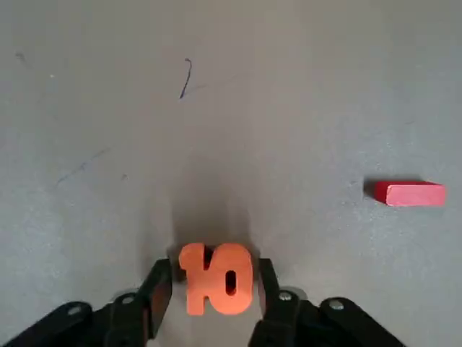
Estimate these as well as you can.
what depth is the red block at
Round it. About 6 inches.
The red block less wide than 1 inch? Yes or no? yes
